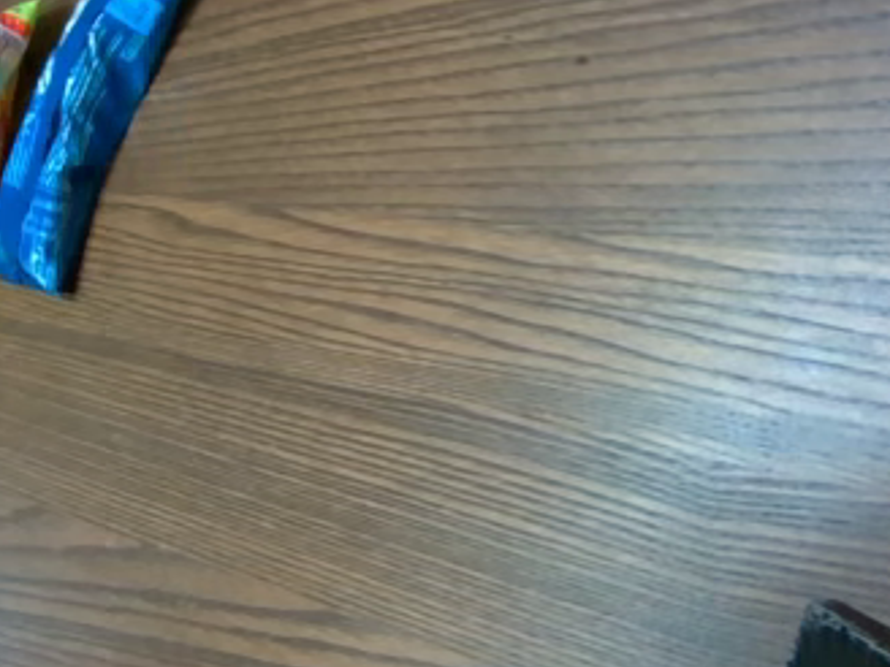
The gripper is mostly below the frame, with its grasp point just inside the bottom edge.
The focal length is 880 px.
Input: How far are the fingers' ends from the shiny blue packet at (104,61)? Answer in a sentence.
Output: The gap is 39.0 centimetres.
